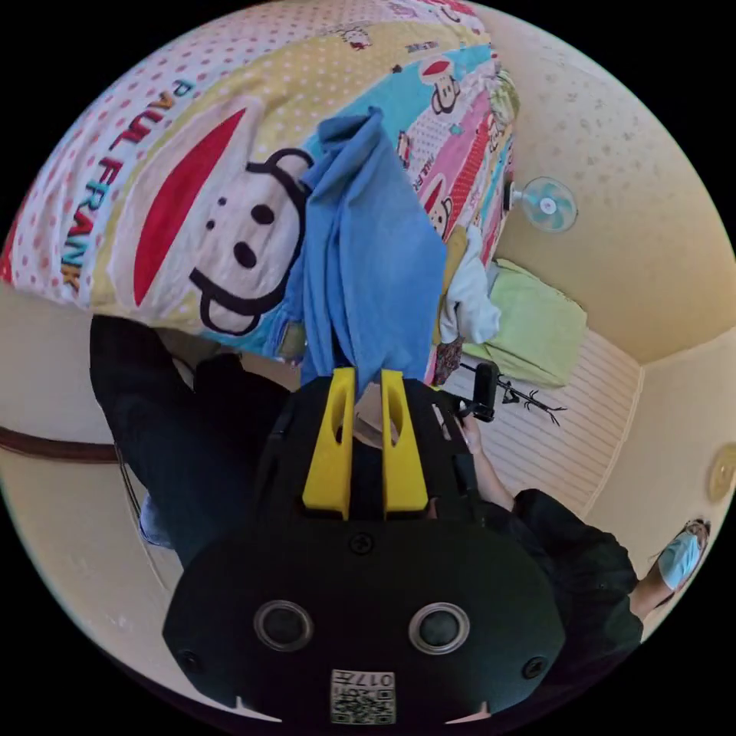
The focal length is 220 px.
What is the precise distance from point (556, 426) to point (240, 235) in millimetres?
2919

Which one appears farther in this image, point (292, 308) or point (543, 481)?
point (543, 481)

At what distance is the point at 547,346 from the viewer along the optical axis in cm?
176.3

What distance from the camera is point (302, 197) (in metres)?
0.181

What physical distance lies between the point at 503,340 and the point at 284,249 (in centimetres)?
227.1

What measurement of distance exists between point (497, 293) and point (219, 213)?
242.0cm

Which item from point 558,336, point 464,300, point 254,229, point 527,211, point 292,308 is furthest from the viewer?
point 558,336

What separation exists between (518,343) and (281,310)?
7.570 ft

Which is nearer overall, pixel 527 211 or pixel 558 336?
pixel 527 211

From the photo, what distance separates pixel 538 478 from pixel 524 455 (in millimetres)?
378

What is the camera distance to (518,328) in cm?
186.9

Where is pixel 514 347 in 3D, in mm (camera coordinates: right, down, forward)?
(1450, -295, 1900)

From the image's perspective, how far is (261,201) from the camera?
0.147 meters

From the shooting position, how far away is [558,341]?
67.39 inches

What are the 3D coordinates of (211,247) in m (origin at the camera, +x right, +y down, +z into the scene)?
(-0.138, -0.111, 0.133)

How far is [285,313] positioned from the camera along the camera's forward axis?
0.774ft

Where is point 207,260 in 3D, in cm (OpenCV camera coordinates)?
(-14.2, -10.0, 13.7)

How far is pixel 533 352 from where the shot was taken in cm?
182.7

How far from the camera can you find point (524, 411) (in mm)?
2057

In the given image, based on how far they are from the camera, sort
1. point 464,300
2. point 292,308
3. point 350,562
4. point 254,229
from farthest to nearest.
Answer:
point 464,300
point 292,308
point 254,229
point 350,562

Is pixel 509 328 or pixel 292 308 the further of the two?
pixel 509 328

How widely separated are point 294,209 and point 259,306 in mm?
113

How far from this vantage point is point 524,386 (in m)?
2.044
